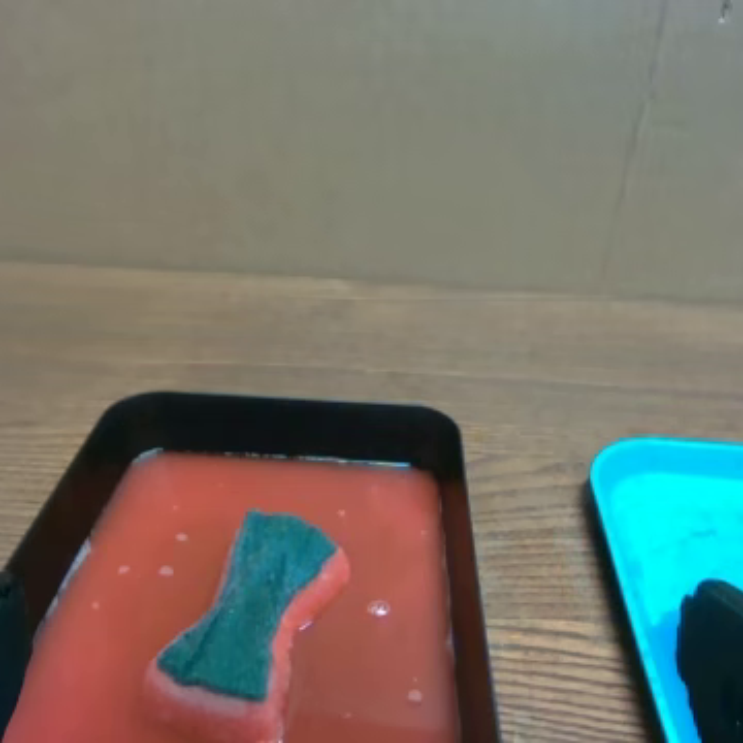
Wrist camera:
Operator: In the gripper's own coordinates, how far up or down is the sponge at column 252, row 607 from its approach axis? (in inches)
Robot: It's 5.0 inches down in the gripper's frame.
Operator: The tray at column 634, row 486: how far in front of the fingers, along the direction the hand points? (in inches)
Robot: About 9.3 inches along the axis.
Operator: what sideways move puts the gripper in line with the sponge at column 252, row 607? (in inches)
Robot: It's 1.6 inches to the left.
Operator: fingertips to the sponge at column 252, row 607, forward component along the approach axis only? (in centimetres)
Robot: It's 12.4 centimetres.
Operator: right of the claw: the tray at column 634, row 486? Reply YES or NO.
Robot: YES
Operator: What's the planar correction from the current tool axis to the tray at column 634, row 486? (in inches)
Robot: Move 6.1 inches to the right and 5.8 inches down.
